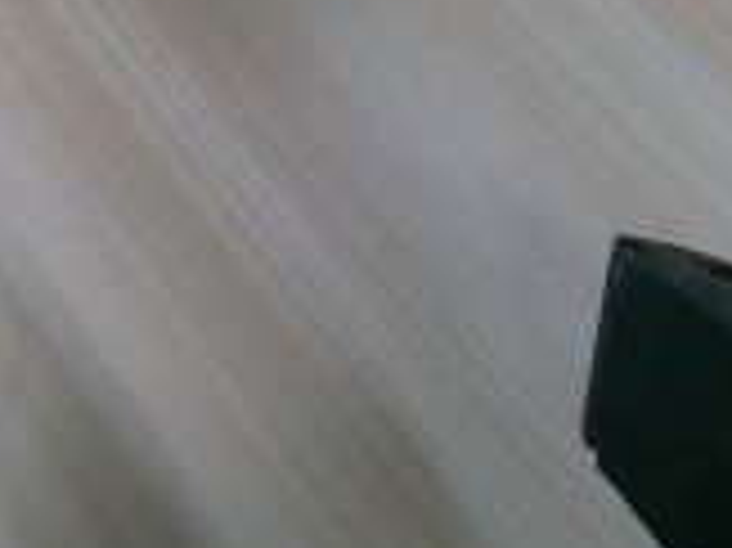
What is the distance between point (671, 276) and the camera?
9.4 centimetres

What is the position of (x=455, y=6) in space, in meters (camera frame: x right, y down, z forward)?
(0.013, -0.041, 0.154)

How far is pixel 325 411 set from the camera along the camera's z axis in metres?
0.134

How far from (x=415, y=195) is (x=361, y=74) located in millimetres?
20

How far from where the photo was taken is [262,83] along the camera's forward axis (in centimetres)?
14.5

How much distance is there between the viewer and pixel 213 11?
146 mm

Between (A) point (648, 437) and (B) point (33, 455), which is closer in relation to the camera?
(A) point (648, 437)

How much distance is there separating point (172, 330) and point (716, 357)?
0.230ft

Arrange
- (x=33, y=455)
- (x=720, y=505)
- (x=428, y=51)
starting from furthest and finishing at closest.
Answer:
(x=428, y=51), (x=33, y=455), (x=720, y=505)

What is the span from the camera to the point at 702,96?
157mm

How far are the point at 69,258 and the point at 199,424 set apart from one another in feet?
0.096

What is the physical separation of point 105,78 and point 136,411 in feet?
0.162

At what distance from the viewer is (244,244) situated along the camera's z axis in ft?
0.452

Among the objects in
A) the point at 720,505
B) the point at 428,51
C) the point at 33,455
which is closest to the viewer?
the point at 720,505

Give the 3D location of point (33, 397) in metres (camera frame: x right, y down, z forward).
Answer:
(-0.044, 0.017, 0.127)

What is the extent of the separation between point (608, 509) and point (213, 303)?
58 millimetres

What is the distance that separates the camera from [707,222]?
0.152 metres

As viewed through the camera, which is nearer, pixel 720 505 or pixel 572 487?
pixel 720 505

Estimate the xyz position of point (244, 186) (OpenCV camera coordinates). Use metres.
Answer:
(-0.018, -0.013, 0.140)

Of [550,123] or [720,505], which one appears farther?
[550,123]

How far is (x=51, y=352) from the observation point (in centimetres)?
12.8

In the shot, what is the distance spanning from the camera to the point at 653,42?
15.8 centimetres
